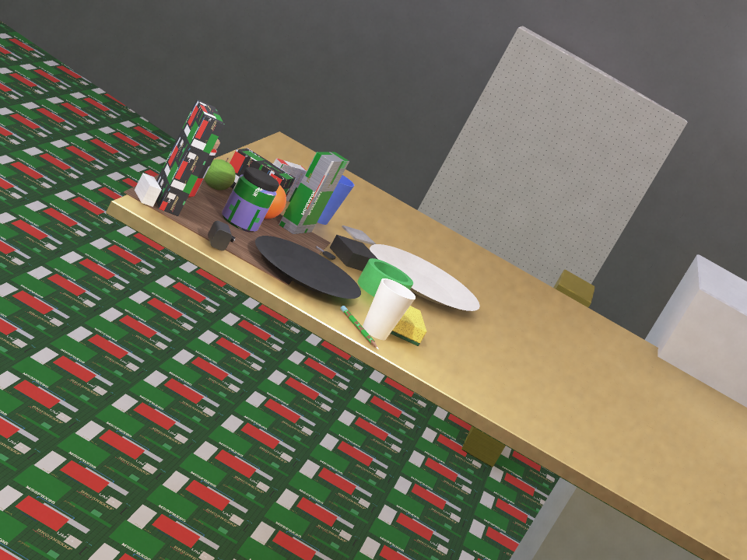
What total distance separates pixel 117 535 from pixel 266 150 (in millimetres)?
957

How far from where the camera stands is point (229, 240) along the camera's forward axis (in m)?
2.749

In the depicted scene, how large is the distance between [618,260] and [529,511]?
1.467m

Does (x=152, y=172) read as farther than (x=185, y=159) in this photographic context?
Yes

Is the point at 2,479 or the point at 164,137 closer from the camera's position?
the point at 2,479

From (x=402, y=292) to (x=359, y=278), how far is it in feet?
0.817

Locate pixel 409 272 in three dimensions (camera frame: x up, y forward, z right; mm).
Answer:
(16, 3248, 77)

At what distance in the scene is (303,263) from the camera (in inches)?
115.03

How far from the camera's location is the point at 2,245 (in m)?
4.704

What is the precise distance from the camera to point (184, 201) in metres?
2.800

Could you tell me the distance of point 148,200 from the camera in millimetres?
2777

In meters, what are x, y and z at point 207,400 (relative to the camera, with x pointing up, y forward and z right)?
(-0.349, 4.412, -0.480)

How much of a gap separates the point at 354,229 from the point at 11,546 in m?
0.996

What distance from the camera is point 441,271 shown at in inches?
130.98

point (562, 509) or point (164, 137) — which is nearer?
point (562, 509)

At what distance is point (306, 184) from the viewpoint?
3.056 m

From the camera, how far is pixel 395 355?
2717mm
